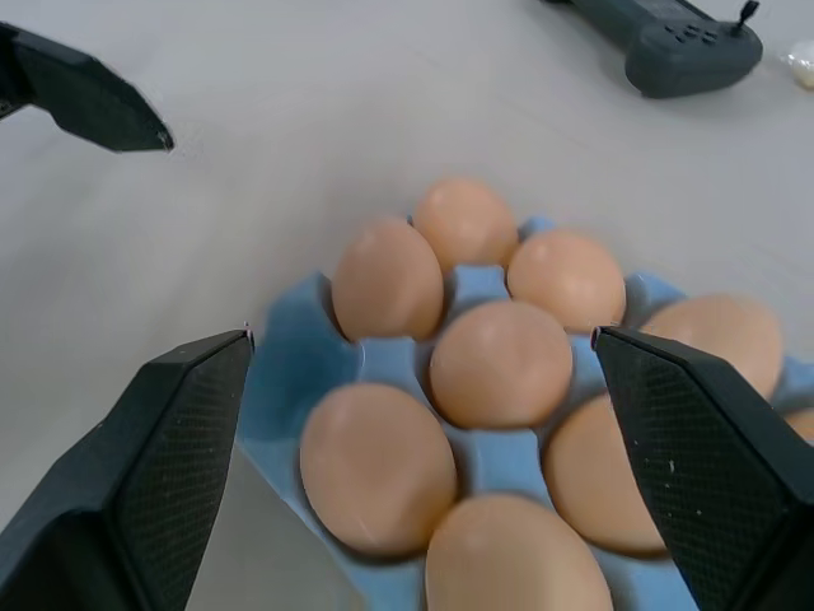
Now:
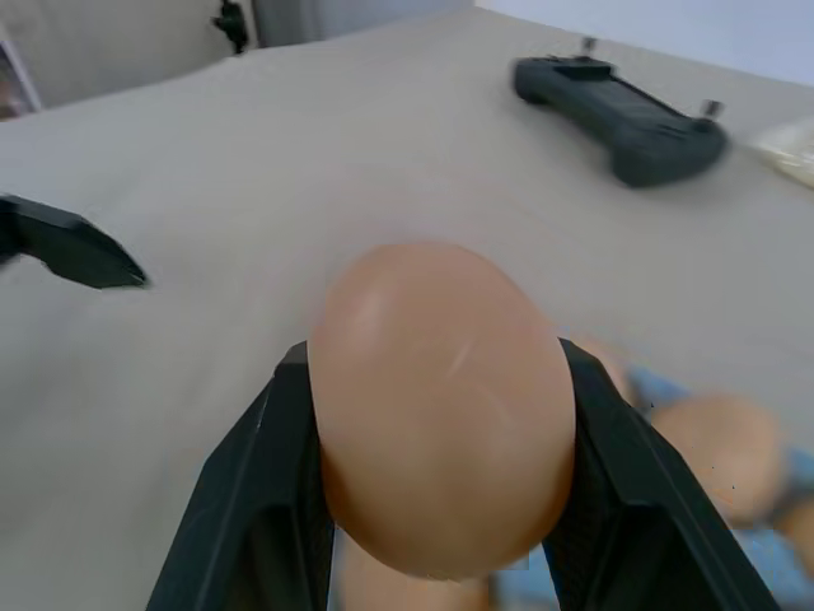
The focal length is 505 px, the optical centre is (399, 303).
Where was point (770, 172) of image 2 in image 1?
[798, 89]
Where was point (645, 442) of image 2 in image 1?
on the gripper
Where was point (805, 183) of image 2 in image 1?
out of view
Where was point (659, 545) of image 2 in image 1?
on the gripper
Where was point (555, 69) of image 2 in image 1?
out of view
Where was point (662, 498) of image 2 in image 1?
on the gripper
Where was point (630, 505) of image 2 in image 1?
on the gripper
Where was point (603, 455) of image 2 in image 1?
on the gripper
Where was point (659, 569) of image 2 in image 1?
on the gripper
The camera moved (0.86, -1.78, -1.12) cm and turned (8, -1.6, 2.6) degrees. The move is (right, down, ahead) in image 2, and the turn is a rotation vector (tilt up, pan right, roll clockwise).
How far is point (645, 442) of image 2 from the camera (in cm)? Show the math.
Same point in image 1: it moves with the camera, so can't triangulate
Depth ≈ 6.3 cm
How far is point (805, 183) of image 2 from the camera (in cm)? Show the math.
Same point in image 1: out of view, so can't triangulate
Depth ≈ 38.3 cm
